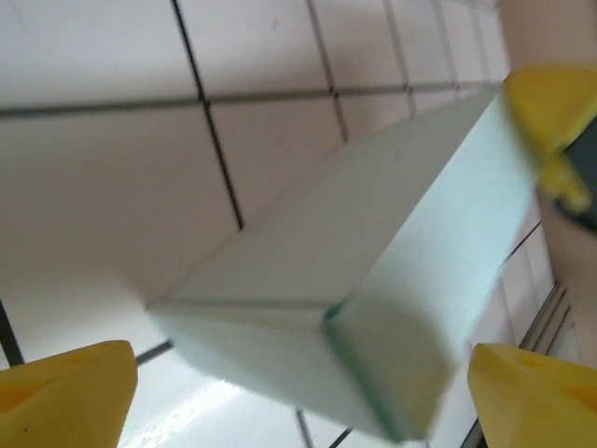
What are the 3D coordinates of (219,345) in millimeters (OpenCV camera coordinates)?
(-25, 39, 120)

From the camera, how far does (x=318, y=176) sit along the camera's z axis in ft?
0.643

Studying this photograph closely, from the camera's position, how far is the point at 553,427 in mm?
66

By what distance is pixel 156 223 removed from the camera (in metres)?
0.156

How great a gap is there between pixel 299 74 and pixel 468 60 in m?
0.279

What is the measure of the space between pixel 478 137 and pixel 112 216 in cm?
14.2

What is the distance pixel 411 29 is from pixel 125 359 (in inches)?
13.60

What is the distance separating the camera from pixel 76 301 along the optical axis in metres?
0.133

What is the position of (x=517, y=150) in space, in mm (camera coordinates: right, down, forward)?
(95, -33, 158)

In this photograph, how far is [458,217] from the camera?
0.382 ft

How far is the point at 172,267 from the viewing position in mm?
159

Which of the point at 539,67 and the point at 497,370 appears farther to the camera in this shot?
the point at 539,67

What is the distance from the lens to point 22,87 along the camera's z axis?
12.9cm

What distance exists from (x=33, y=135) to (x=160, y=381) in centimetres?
10.5

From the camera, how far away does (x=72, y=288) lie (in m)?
0.133

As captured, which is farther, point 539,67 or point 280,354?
point 539,67

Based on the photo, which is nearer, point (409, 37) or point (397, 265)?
point (397, 265)

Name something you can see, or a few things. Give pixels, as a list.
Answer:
- box [373, 272]
